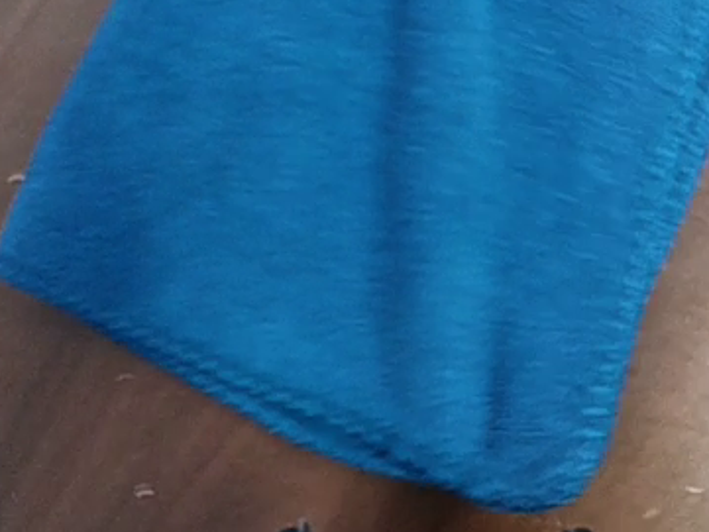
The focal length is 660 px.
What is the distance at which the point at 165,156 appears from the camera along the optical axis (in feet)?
0.459

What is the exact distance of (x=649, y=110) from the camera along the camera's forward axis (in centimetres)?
11.6

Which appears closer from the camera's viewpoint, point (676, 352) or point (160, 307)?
point (676, 352)

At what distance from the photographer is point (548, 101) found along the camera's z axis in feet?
0.399

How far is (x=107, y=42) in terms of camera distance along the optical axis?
0.147 metres

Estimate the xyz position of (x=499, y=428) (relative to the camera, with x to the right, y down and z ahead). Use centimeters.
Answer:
(2.5, 2.9, 11.4)

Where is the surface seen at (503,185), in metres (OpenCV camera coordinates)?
(0.028, -0.015, 0.121)

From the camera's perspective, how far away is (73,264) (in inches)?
5.54

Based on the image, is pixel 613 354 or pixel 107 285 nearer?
pixel 613 354

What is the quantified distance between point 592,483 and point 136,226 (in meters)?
0.107

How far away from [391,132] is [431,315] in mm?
37

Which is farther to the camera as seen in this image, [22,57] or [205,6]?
[22,57]

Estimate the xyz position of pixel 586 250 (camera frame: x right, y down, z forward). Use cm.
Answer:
(4.2, -0.3, 11.6)

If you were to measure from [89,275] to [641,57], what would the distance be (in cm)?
12.6

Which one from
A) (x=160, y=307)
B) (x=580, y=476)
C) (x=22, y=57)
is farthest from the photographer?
(x=22, y=57)

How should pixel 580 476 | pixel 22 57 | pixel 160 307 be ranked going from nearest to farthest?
pixel 580 476 → pixel 160 307 → pixel 22 57

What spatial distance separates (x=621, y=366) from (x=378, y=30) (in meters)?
0.083

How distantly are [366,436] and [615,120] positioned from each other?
0.253ft

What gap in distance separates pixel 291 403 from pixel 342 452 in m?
0.014

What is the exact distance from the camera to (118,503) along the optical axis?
0.140 metres

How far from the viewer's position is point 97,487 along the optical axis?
5.61 inches

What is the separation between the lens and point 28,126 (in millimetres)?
160

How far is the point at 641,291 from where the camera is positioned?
11.3 cm
